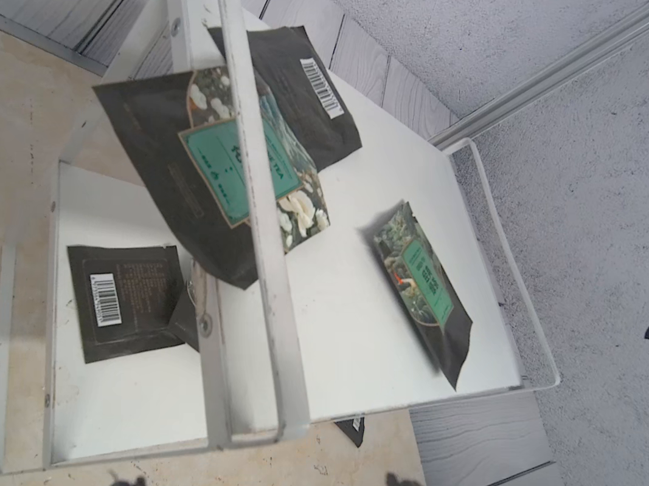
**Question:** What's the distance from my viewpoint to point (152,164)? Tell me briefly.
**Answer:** 13.2 centimeters from the camera.

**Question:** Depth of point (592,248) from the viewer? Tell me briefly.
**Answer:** About 76.4 centimeters from the camera.

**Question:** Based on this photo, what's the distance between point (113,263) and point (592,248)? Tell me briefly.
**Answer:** My estimate is 75.8 centimeters.

